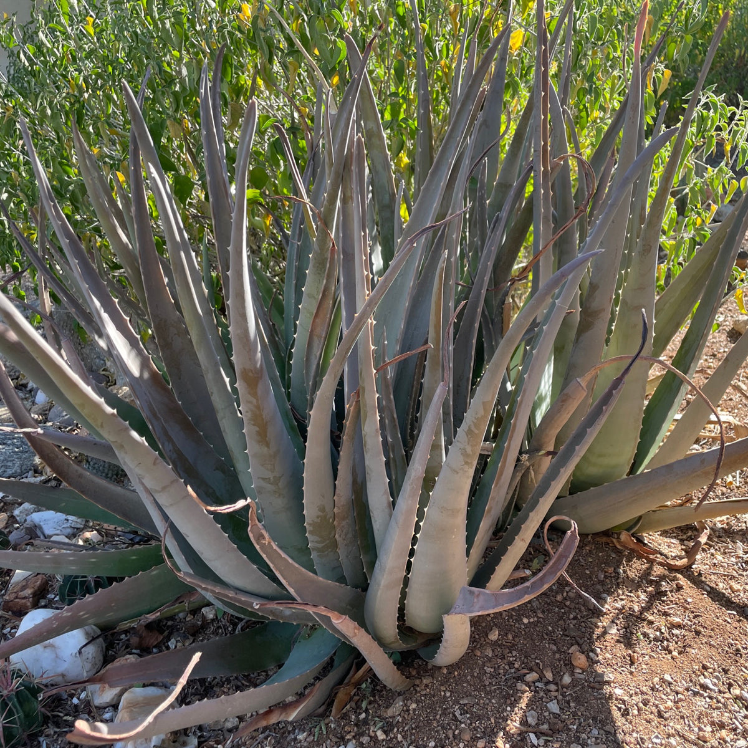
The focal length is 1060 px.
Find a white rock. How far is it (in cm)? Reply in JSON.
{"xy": [60, 653], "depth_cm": 131.7}
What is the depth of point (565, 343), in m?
1.303
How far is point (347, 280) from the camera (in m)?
1.095
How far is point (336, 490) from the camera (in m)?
1.095
